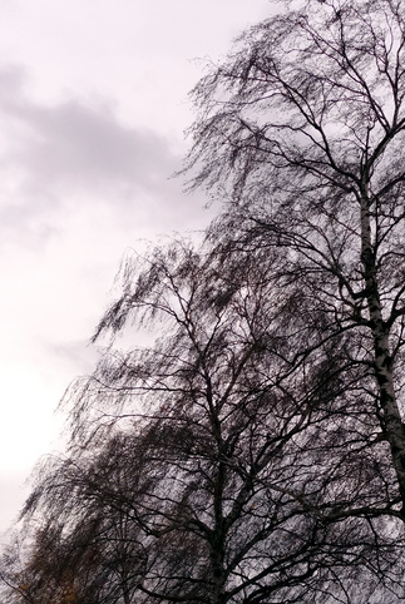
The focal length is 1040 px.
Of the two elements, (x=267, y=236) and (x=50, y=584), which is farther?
(x=50, y=584)

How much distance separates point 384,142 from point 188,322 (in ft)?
20.4

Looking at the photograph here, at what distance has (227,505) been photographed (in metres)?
19.7

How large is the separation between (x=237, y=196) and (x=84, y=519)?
6.41 m

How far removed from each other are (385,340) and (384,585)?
3762 mm

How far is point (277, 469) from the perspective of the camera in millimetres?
15163

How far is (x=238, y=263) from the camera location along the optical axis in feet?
51.4

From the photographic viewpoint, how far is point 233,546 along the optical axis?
17.7 m

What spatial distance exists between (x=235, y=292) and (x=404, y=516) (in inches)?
168

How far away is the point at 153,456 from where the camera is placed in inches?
696

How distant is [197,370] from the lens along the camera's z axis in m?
19.5

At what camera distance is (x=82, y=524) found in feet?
58.7

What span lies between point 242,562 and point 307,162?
7.11m

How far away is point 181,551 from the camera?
59.5 ft

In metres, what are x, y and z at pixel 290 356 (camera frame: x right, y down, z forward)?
(1.29, 0.80, 15.09)

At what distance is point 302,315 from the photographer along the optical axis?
14743mm

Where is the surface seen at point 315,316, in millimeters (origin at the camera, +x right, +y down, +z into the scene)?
(1610, 206, 14679)

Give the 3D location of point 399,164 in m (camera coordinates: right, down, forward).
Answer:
(3.00, -2.09, 15.71)

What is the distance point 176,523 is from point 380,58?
8.75 metres

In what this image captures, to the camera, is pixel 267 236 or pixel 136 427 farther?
pixel 136 427

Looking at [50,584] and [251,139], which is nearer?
[251,139]
